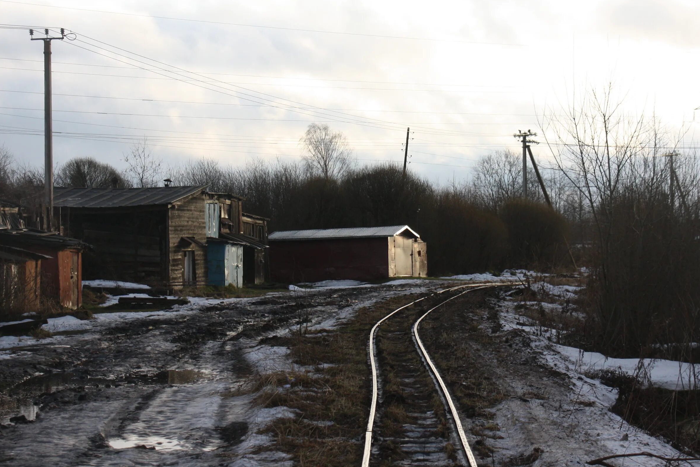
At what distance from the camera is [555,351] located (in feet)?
46.4

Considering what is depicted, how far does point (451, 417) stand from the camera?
26.5 feet

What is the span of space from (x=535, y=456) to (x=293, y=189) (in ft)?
190

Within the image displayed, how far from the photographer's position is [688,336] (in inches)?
452

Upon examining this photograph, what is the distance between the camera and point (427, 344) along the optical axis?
1458 cm

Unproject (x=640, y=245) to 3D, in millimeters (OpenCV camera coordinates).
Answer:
(5691, 238, 13081)

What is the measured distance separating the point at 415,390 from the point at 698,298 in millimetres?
6475

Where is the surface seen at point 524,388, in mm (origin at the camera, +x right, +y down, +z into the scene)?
(2622, 2331, 10188)

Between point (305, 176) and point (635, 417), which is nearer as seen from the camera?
point (635, 417)

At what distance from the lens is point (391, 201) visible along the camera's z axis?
194 ft

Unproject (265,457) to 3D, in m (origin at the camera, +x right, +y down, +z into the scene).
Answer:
(-0.81, 2.15, 6.66)

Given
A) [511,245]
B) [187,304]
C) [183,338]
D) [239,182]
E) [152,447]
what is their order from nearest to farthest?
[152,447], [183,338], [187,304], [511,245], [239,182]

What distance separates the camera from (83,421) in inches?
322

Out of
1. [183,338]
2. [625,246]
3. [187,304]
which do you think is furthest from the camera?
[187,304]

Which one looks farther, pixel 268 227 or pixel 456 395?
pixel 268 227

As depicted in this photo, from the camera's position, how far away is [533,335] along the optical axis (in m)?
16.4

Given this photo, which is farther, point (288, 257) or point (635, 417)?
point (288, 257)

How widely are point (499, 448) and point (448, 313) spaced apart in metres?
14.8

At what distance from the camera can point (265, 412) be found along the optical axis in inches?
331

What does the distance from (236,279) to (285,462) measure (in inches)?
1248

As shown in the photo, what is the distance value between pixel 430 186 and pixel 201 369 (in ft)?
167

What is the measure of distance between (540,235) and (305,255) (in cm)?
2178

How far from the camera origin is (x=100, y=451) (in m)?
6.95
